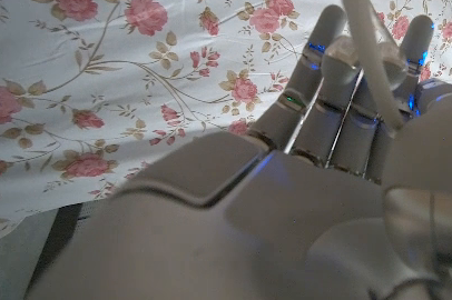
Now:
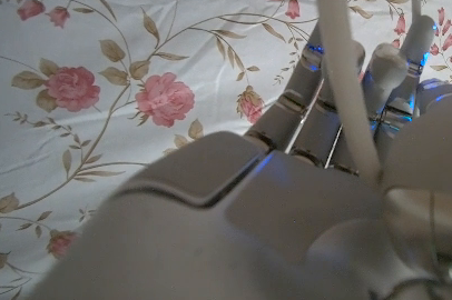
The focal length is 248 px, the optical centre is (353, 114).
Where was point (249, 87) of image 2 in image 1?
[207, 8]
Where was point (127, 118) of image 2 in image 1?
[119, 28]
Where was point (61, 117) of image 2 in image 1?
[71, 25]
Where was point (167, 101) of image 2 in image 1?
[148, 16]
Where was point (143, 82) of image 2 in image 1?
[129, 1]
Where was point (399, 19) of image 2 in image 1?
out of view
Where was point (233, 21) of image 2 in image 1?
out of view
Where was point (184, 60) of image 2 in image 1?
out of view
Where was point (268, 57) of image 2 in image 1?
out of view
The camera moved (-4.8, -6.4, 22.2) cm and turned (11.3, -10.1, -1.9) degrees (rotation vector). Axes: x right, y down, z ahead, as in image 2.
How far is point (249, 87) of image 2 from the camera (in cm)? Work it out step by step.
Same point in image 1: (207, 8)
Lens distortion: small, but non-square pixels can throw off triangulation
Depth by eye ≈ 34.3 cm
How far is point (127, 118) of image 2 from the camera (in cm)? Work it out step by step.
Same point in image 1: (119, 28)
Lens distortion: small, but non-square pixels can throw off triangulation
Depth by eye ≈ 30.8 cm
